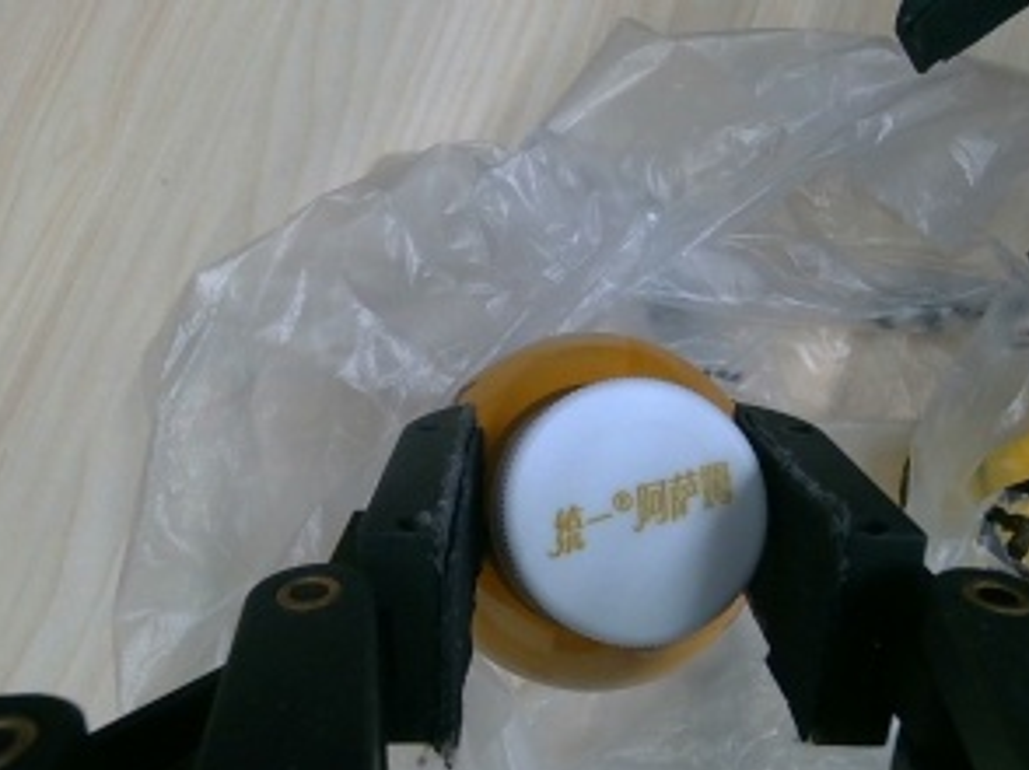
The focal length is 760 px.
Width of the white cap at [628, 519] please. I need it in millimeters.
31 mm
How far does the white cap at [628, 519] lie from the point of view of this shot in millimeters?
86 mm
